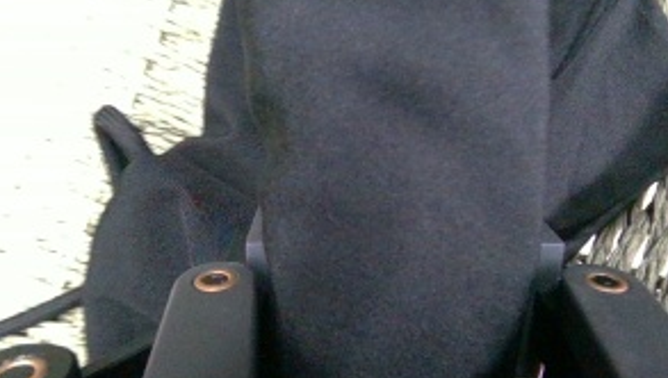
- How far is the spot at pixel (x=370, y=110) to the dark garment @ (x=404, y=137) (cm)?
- 0.7 cm
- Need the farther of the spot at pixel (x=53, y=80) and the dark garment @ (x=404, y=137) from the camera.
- the spot at pixel (x=53, y=80)
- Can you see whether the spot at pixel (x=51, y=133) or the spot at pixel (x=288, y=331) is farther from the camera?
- the spot at pixel (x=51, y=133)
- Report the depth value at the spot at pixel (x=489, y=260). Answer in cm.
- 7.4 cm
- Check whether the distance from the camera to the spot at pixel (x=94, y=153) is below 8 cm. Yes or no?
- no
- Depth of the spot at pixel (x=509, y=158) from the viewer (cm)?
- 7.6 cm
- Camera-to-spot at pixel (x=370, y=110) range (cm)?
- 7.6 cm
